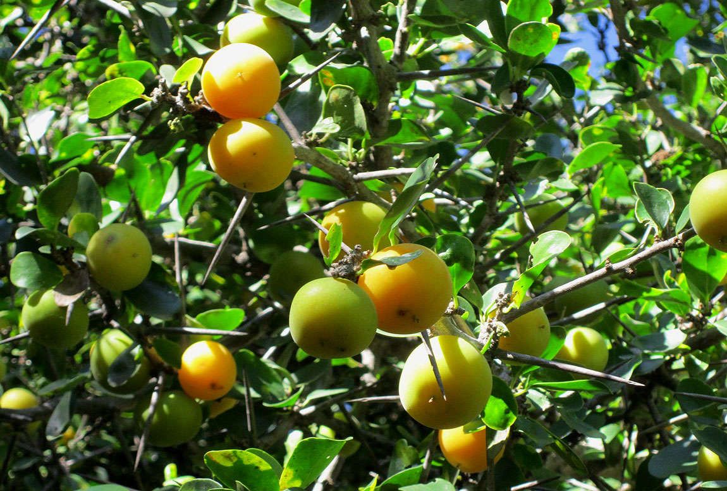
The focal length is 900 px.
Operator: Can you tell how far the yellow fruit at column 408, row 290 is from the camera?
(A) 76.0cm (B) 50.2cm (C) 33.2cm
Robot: C
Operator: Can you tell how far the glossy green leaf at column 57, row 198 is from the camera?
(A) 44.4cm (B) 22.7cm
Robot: A
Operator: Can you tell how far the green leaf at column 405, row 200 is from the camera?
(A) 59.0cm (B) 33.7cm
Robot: B
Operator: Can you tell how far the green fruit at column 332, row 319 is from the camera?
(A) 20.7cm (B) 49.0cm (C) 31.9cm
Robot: C
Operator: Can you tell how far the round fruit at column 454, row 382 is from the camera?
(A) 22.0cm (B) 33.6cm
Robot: B
